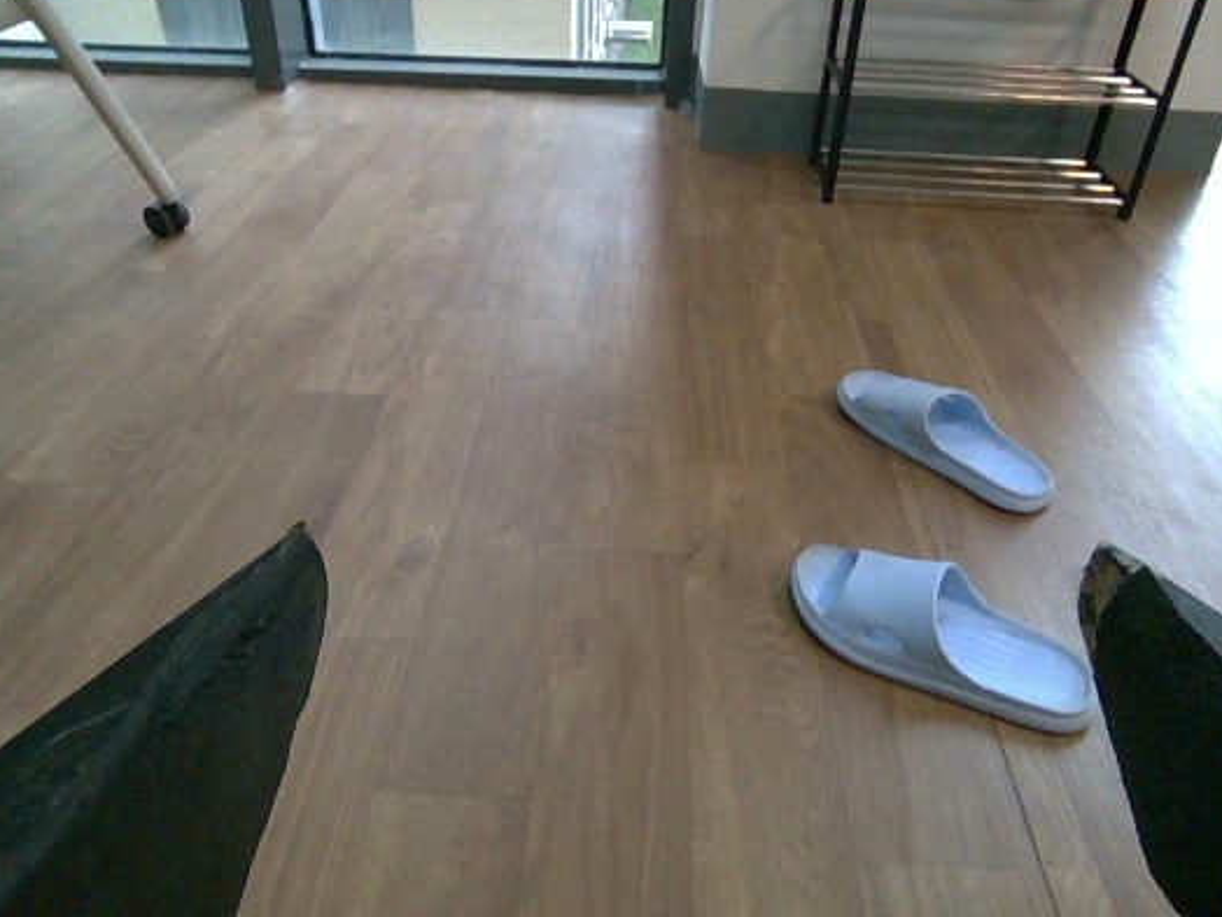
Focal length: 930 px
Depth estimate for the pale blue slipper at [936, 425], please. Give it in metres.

0.886 metres.

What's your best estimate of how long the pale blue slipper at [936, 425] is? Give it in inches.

8.6 inches.

